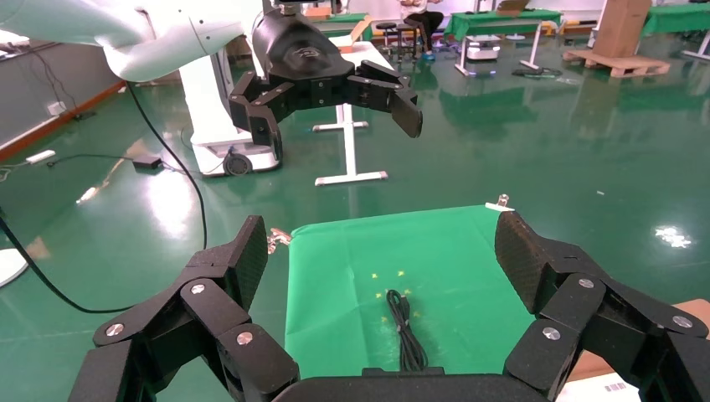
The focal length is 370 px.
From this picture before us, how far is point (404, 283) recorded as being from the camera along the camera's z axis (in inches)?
31.37

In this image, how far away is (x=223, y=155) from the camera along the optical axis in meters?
2.187

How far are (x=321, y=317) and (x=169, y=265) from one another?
1.073 m

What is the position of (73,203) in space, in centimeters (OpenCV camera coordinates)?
(-156.8, -1.1, 199.5)

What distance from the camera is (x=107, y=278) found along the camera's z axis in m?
1.476

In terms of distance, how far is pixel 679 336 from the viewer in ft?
0.271

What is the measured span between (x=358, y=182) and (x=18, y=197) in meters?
1.948

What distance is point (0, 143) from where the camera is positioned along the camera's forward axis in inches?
105.22

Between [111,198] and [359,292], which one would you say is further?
[111,198]

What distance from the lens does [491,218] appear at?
98.0 cm

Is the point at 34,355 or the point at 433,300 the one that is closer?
the point at 433,300

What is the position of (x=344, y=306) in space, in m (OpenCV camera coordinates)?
(-0.027, 0.208, 0.753)

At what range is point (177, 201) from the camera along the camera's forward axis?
6.456 feet

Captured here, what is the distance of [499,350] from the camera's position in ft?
2.109

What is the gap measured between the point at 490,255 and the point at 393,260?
22.6 centimetres

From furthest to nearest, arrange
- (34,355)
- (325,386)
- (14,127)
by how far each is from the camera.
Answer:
1. (14,127)
2. (34,355)
3. (325,386)

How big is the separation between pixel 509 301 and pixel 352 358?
0.339 m

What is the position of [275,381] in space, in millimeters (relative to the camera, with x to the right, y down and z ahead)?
(-16, 34, 71)

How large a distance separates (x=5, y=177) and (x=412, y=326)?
9.256 feet

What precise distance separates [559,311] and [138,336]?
0.101 metres

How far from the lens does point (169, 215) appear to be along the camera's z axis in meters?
1.854

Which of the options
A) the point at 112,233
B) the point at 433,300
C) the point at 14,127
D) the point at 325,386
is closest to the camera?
the point at 325,386

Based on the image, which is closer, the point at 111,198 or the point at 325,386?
the point at 325,386
